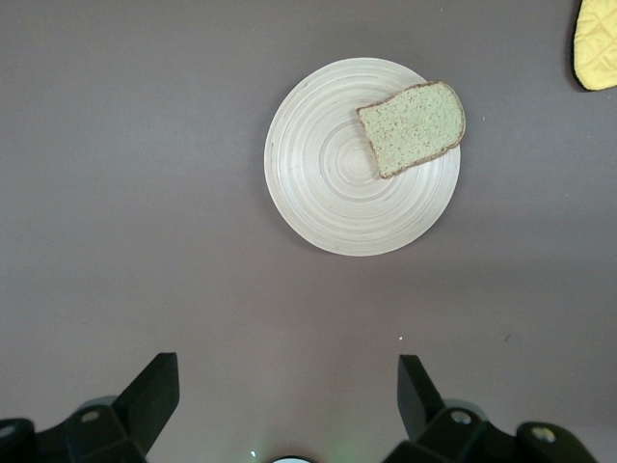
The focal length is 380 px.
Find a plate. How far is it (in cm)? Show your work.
Location: (329, 182)
Opposite edges: (312, 72), (404, 245)
Size in pixels = √((404 − 312)² + (245 − 72)²) = 196 px
True size ≈ 31.1 cm
Distance from the camera = focal length × true size / size in pixels = 380 × 31.1 / 196 = 60.3 cm
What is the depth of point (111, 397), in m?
0.705
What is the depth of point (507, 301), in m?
0.647
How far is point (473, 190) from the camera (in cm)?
62.3
